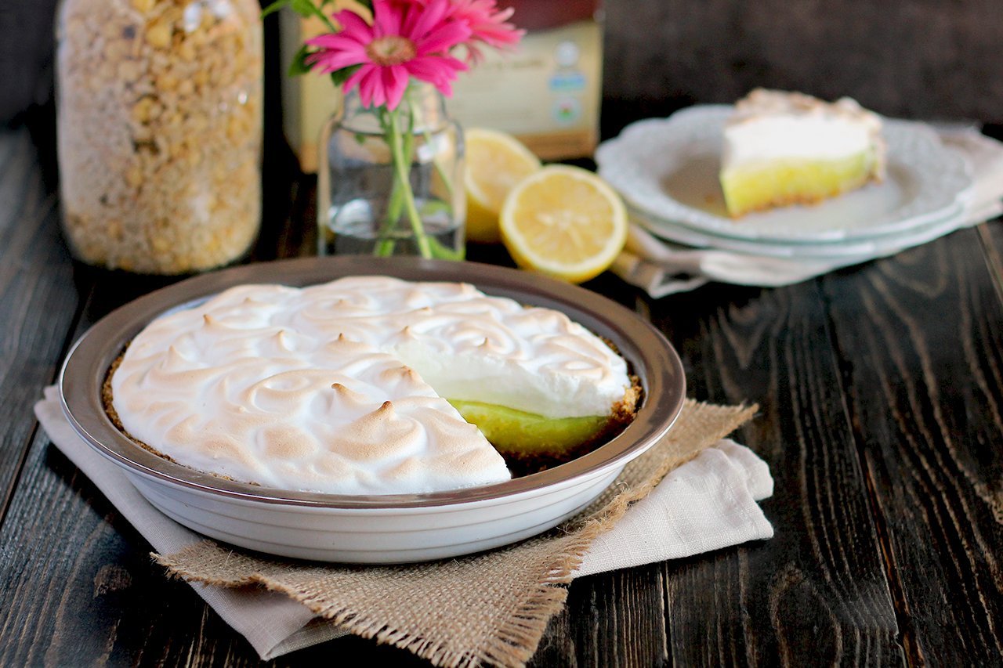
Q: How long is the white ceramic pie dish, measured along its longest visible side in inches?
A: 9.1
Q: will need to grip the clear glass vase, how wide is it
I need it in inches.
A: 3.1
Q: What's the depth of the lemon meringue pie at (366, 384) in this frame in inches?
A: 27.4
